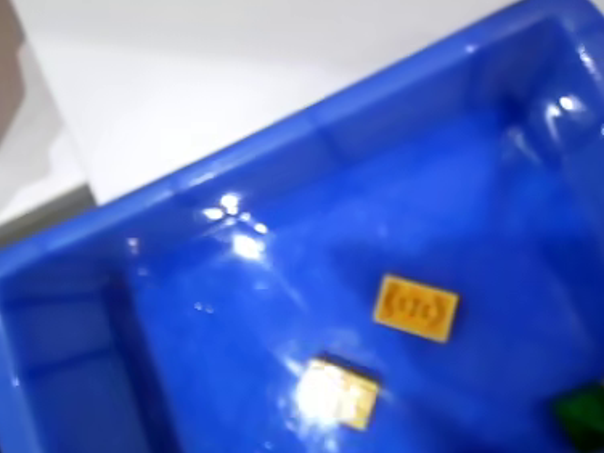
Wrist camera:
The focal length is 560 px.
**Question:** How wide is the yellow brick @ (x=415, y=307) from the gripper's point of view (centimetres)? Answer in JSON.
**Answer:** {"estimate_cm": 1.8}

**Question:** Work out how far the yellow brick @ (x=415, y=307) is from the camera's viewpoint. (in centimetres) Answer in JSON.
**Answer:** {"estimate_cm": 20.5}

**Question:** Tell me the actual length of the yellow brick @ (x=415, y=307). (in centimetres) Answer in JSON.
**Answer:** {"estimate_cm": 2.8}

**Question:** How far is the blue bin @ (x=514, y=169) from where the picture was taken (centimetres)? Answer in JSON.
**Answer:** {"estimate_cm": 20.6}

